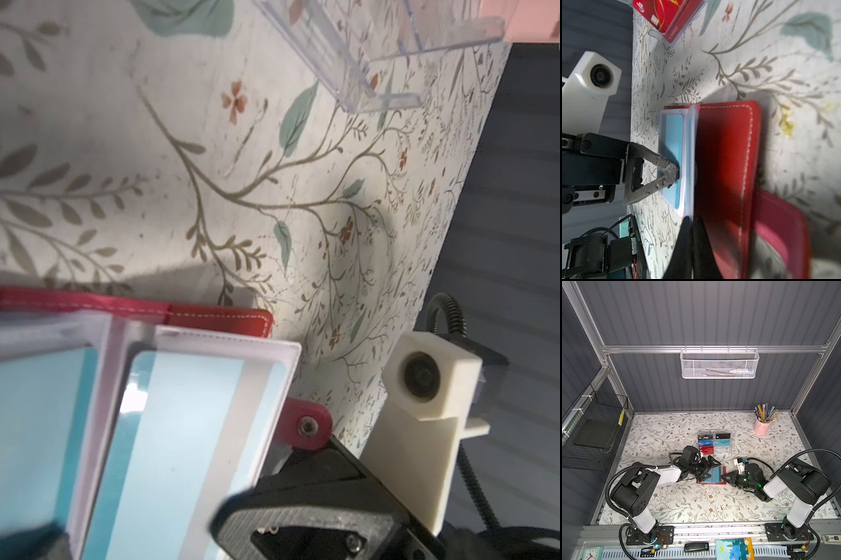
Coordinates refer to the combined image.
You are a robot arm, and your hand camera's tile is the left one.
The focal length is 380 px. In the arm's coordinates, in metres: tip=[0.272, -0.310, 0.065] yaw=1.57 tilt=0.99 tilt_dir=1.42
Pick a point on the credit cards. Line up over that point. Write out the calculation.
Credit cards: pixel (177, 459)
Going straight down, the gripper lands at: (146, 478)
Offset right in the picture ≈ 0.010 m
Offset up in the picture ≈ -0.001 m
Picture right, in the arm's axes = (cos(yaw), sin(yaw)) = (cos(1.57), sin(1.57)) = (0.001, 1.000)
Picture up, in the arm's axes = (-sin(yaw), cos(yaw)) = (-1.000, 0.001)
Move = offset right × picture right + offset up × picture up = 0.010 × (0.001, 1.000) + (-0.001) × (-1.000, 0.001) = (0.001, 0.010) m
Goal = tip + move = (0.272, -0.310) + (0.001, 0.010) = (0.273, -0.300) m
Distance to move = √(0.001² + 0.010²) = 0.010 m
Lined up before moving (within 0.02 m)? 0.010 < 0.02, so yes
